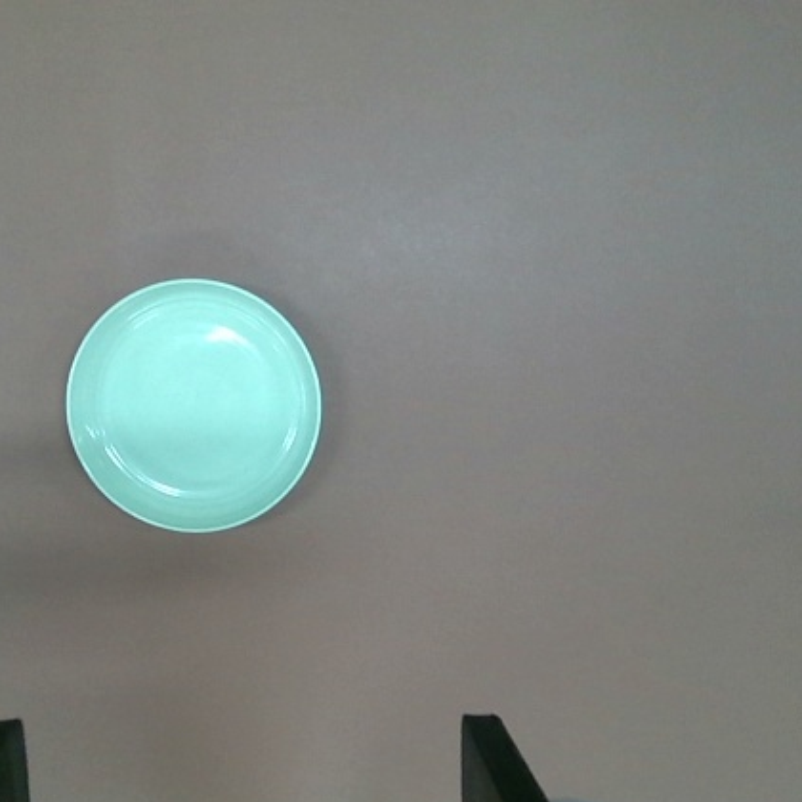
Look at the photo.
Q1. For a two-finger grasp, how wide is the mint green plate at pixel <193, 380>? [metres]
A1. 0.197 m

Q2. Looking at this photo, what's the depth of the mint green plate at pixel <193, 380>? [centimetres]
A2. 59.3 cm

